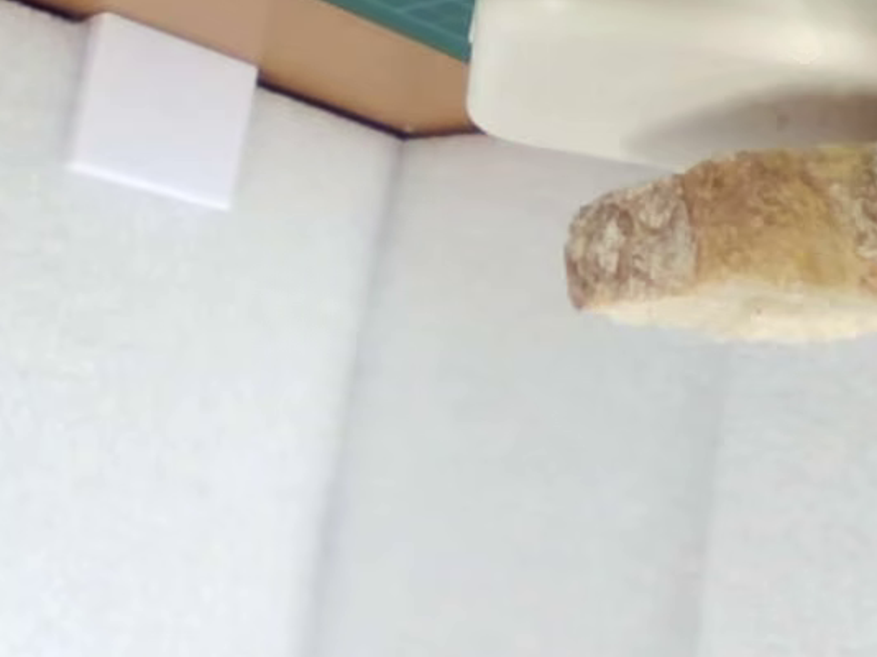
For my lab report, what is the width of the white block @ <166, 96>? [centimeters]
I'd say 7.9 cm.
